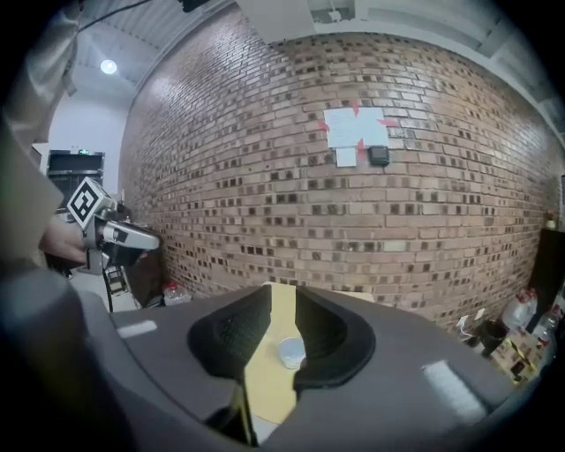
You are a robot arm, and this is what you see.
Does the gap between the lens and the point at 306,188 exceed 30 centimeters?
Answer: Yes
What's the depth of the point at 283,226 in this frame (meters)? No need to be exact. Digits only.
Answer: 0.71
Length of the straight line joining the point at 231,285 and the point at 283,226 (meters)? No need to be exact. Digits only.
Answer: 0.63
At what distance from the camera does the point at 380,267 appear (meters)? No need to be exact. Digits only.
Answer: 0.55
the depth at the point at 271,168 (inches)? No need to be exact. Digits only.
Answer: 27
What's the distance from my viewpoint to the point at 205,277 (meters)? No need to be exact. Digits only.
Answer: 1.02
